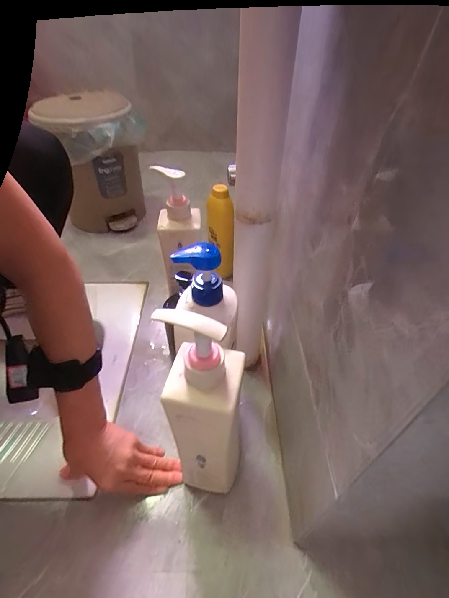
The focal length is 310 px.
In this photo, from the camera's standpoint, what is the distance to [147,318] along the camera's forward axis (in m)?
0.666

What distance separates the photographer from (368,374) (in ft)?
0.629

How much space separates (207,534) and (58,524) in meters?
0.182

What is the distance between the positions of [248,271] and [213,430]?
0.418 m

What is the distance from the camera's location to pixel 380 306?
177 mm

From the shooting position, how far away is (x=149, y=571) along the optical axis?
0.350 m

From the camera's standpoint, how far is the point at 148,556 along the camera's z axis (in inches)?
14.12

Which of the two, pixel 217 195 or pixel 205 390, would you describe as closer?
pixel 205 390

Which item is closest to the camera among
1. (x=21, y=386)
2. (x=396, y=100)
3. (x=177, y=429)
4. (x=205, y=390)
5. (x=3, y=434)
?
(x=396, y=100)

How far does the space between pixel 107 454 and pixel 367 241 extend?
14.29 inches

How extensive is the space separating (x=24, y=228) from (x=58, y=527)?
35.6 centimetres

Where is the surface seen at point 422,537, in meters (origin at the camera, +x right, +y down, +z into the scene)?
(0.226, 0.273, 0.358)

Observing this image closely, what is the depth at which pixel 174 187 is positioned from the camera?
462 mm

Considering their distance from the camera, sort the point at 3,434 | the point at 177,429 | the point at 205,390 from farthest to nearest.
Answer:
the point at 3,434, the point at 177,429, the point at 205,390

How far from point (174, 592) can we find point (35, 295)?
34.8cm

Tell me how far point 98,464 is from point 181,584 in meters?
0.157

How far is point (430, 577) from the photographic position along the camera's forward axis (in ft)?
1.116

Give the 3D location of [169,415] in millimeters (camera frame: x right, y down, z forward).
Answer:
(-50, 106, 285)

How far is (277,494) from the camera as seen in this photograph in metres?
0.406

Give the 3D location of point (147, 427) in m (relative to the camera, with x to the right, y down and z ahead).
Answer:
(-0.117, 0.195, 0.478)

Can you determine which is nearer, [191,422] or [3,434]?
[191,422]

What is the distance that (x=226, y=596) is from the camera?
0.338 metres

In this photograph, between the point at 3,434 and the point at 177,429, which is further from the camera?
the point at 3,434
